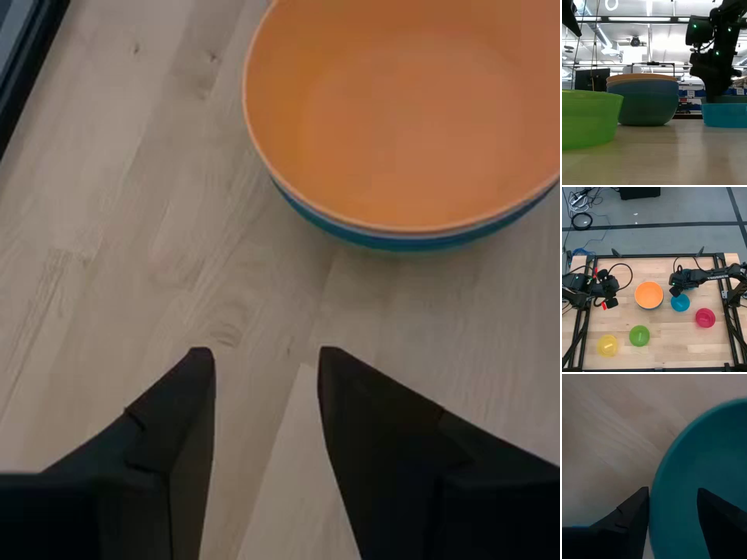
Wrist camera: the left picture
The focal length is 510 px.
can u tell if the orange bowl at pixel (433, 108) is left or right of gripper
Answer in JSON. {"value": "right"}
What distance along the pointing axis separates the jaws from the orange bowl at pixel (433, 108)? Report lengths in centimetres. Answer in JSON. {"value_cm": 19.6}
